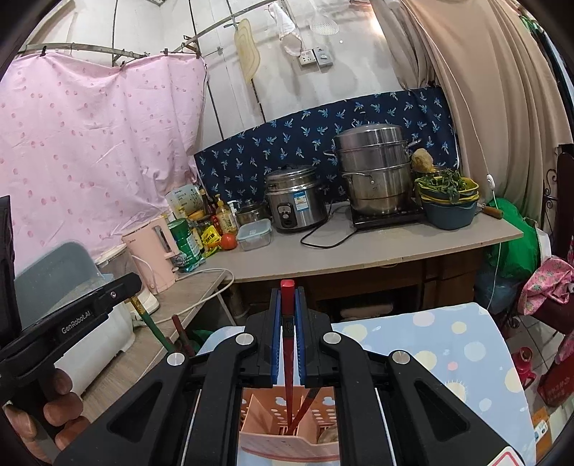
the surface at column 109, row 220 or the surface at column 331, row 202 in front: surface at column 109, row 220
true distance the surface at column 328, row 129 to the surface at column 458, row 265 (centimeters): 84.1
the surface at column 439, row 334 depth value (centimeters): 32.9
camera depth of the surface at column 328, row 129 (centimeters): 98.6
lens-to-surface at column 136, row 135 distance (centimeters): 80.3
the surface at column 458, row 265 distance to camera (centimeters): 64.4
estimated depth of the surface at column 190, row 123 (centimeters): 107.4
